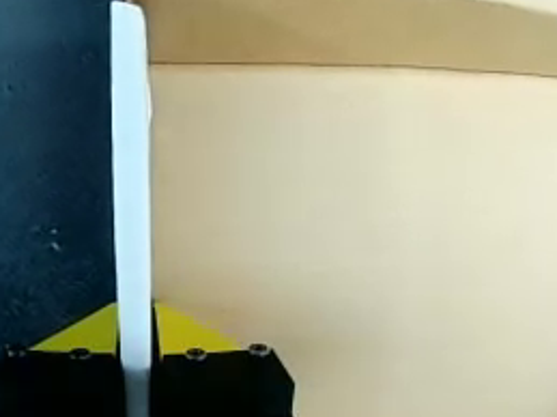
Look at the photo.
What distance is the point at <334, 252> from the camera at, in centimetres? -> 12 cm
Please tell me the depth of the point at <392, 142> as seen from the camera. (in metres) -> 0.12 m
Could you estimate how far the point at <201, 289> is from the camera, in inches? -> 4 in
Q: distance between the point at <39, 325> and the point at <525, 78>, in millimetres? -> 163 mm
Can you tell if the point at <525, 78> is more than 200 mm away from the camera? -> no
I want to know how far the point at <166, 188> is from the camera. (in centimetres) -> 11 cm
